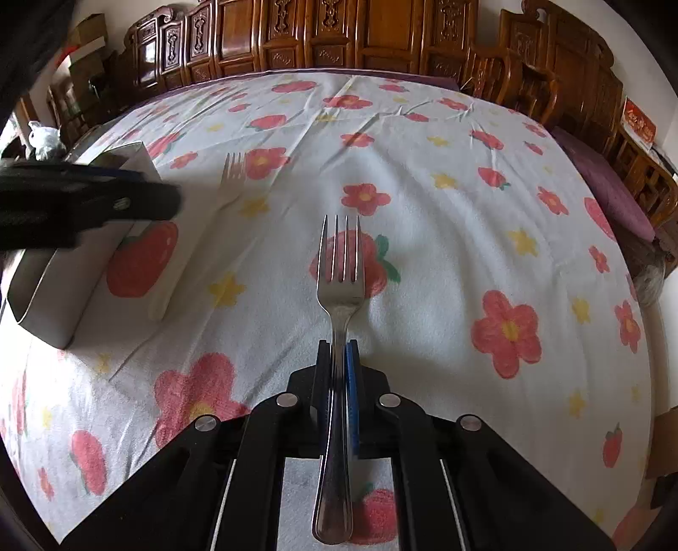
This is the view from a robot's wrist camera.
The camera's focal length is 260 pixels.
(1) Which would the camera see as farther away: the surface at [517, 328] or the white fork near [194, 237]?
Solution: the white fork near [194, 237]
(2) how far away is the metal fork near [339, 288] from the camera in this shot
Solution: 14.5 centimeters
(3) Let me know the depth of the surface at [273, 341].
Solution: 13.3 centimeters
